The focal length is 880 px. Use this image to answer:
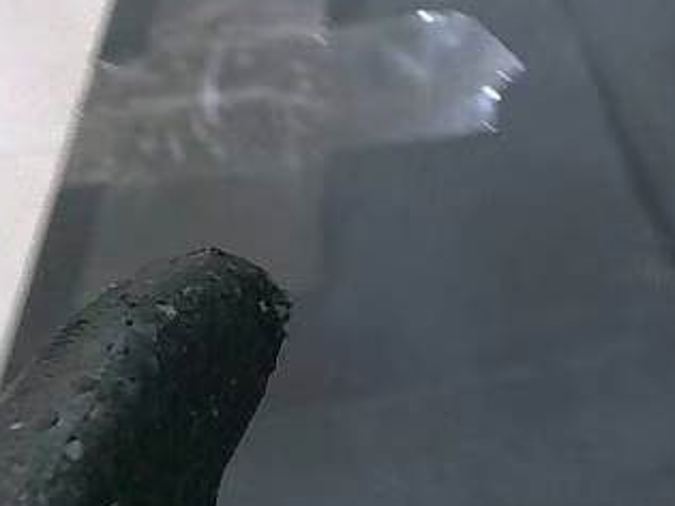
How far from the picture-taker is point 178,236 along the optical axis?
227 mm

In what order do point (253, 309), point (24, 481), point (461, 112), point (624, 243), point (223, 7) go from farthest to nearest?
point (223, 7), point (461, 112), point (624, 243), point (253, 309), point (24, 481)

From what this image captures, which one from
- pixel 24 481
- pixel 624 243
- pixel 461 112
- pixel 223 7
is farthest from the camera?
pixel 223 7

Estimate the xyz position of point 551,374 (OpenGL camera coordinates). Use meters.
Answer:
(0.045, -0.026, -0.180)

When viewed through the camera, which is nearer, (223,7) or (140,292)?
(140,292)

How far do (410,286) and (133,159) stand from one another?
9.3 centimetres

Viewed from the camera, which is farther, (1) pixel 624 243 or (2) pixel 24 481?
(1) pixel 624 243

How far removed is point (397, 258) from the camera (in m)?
0.208

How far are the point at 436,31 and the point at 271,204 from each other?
79mm

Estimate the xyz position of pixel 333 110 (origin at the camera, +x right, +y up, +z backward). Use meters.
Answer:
(-0.001, 0.040, -0.246)

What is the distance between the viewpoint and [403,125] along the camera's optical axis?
0.776 ft

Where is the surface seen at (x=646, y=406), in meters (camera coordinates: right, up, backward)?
(0.062, -0.031, -0.170)

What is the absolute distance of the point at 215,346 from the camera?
88 millimetres

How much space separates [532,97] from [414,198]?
47mm

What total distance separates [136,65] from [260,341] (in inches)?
7.80

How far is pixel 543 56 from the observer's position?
0.243 meters

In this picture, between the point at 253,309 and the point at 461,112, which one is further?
the point at 461,112

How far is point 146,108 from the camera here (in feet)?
0.864

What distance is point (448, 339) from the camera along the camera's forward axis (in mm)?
191

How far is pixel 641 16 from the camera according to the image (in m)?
0.245

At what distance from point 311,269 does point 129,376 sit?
0.453ft

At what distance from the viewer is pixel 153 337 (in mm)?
79

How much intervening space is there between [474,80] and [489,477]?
11.8cm
